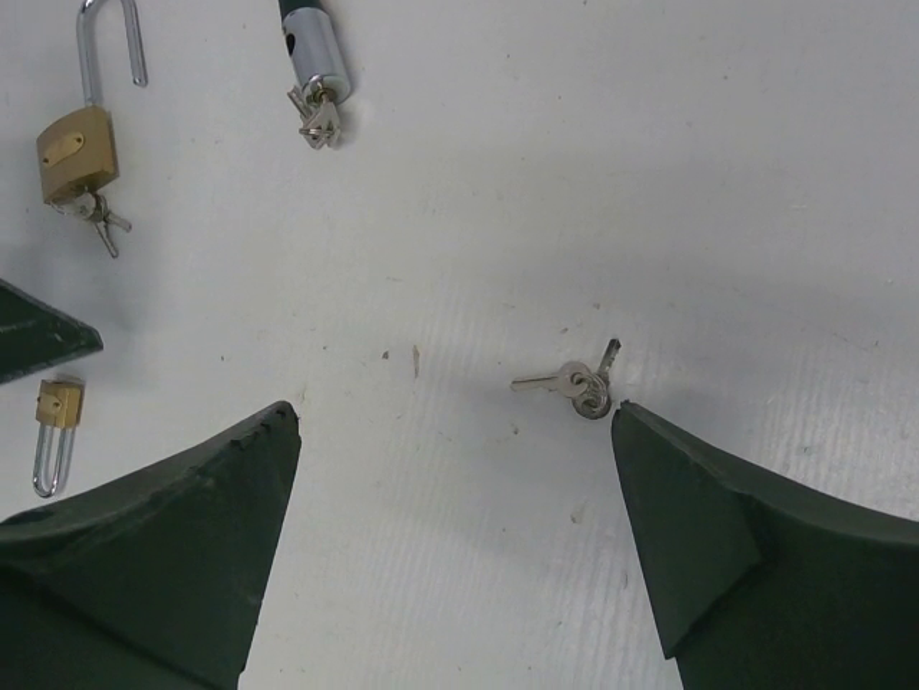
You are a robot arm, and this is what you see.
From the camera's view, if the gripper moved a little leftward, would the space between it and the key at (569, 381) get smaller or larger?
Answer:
larger
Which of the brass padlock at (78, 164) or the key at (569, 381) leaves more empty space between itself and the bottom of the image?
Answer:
the brass padlock
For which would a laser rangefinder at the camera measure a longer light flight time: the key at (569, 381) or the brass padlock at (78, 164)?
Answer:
the brass padlock
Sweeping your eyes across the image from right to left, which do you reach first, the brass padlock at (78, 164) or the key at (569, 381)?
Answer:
the key
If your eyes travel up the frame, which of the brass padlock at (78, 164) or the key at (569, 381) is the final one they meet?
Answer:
the brass padlock
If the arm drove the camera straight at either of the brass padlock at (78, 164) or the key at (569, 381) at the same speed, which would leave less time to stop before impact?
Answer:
the key
